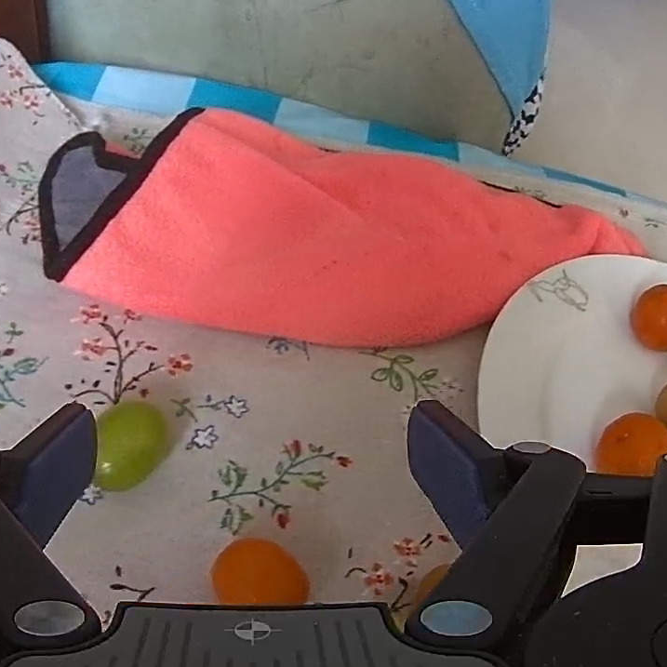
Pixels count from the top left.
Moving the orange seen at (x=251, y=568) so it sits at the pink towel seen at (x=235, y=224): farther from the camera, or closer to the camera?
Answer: Farther
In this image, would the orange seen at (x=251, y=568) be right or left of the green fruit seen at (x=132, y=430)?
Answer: Right
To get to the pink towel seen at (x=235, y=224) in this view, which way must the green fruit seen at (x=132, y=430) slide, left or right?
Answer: Right
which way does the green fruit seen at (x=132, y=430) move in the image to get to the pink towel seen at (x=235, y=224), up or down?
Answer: Up
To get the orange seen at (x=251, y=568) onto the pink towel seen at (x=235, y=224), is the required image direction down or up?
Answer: Up
